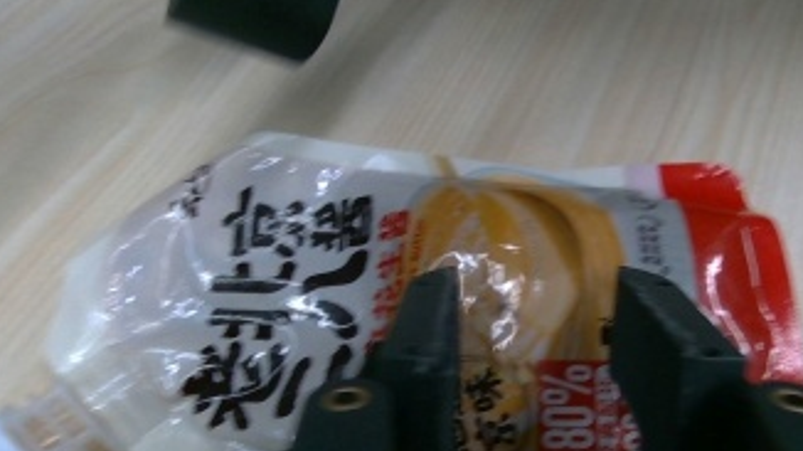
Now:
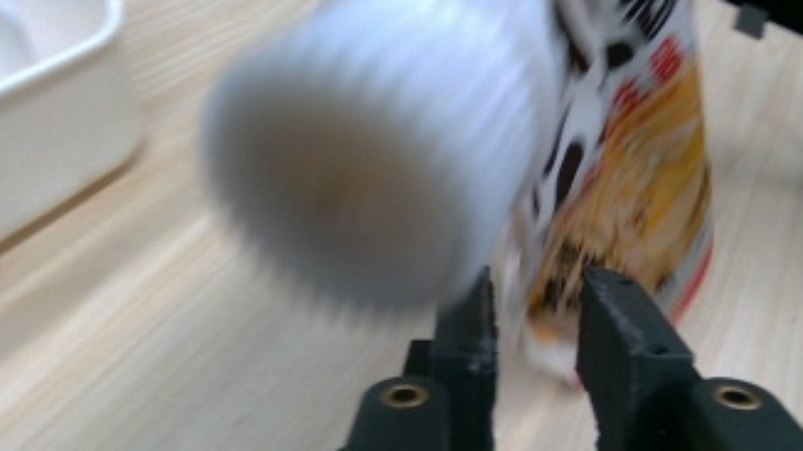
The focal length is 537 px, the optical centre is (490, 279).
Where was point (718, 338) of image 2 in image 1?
hidden
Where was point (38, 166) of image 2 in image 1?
out of view
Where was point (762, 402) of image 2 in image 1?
on the gripper
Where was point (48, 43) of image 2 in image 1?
out of view
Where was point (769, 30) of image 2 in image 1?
out of view
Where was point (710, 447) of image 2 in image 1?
on the gripper
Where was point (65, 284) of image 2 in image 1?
out of view
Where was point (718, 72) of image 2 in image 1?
out of view
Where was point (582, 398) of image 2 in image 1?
hidden
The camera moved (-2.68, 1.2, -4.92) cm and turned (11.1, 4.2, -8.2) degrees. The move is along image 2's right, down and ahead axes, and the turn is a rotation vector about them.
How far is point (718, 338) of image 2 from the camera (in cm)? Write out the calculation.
Same point in image 1: hidden, so can't triangulate
Depth ≈ 20.0 cm
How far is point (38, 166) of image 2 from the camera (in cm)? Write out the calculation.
Same point in image 1: out of view, so can't triangulate
Depth ≈ 15.0 cm
